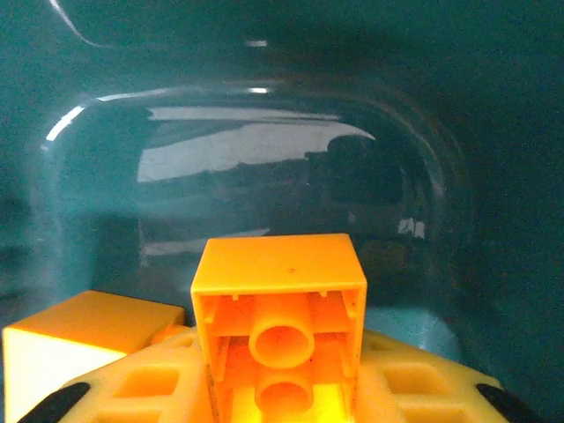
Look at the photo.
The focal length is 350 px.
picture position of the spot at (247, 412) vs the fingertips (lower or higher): Lower
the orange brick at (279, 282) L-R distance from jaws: Left by 0.1 cm
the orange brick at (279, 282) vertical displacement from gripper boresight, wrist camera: Up by 3.3 cm
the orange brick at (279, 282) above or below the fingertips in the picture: Above
